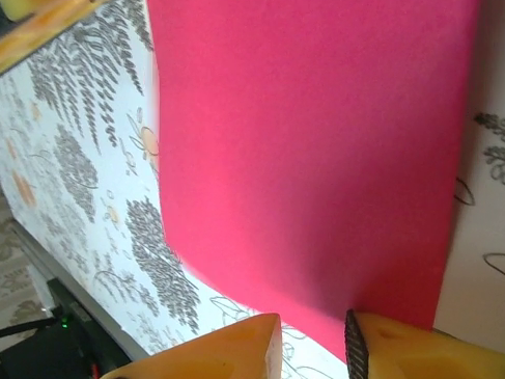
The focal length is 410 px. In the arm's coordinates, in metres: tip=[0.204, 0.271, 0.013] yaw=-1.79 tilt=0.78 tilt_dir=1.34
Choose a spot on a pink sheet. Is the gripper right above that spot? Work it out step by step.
Pink sheet: pixel (312, 45)
Going straight down, the gripper lands at: (332, 319)
Error right in the picture ≈ -0.004 m
Error up in the picture ≈ 0.062 m
Picture right, in the arm's axes = (cos(yaw), sin(yaw)) = (cos(-1.79), sin(-1.79)) = (-0.217, -0.976)
Picture up, in the arm's axes = (-sin(yaw), cos(yaw)) = (0.976, -0.217)
Move = error right × picture right + error up × picture up = -0.004 × (-0.217, -0.976) + 0.062 × (0.976, -0.217) = (0.061, -0.010) m
Goal = tip + move = (0.204, 0.271) + (0.061, -0.010) = (0.265, 0.261) m
Distance to move = √(0.061² + (-0.010)²) = 0.062 m
Lined up (within 0.02 m)? 0.062 ≥ 0.02, so no
